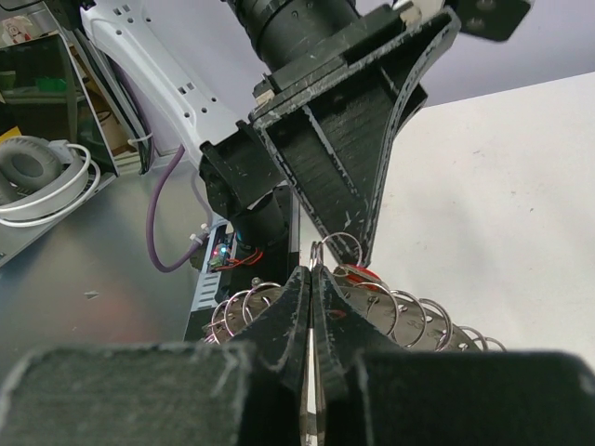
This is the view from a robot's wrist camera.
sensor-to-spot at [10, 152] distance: 71.9 centimetres
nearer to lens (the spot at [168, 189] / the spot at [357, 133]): the spot at [357, 133]
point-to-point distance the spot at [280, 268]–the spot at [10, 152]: 56.9 centimetres
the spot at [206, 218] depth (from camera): 58.9 centimetres
